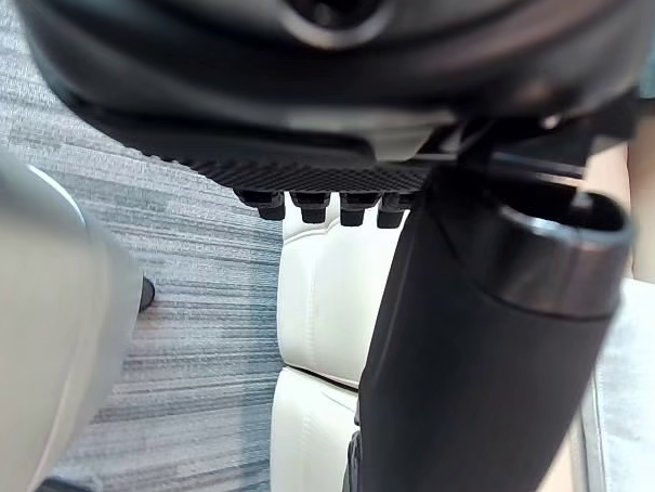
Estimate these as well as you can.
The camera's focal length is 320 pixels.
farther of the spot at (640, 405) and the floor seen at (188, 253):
the floor seen at (188, 253)
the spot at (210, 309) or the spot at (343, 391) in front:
the spot at (343, 391)
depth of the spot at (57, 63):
0.05 meters
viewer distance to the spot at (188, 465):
0.62 meters
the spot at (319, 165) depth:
0.06 meters
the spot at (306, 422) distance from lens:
0.46 meters
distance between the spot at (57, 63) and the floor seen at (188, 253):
0.63 meters
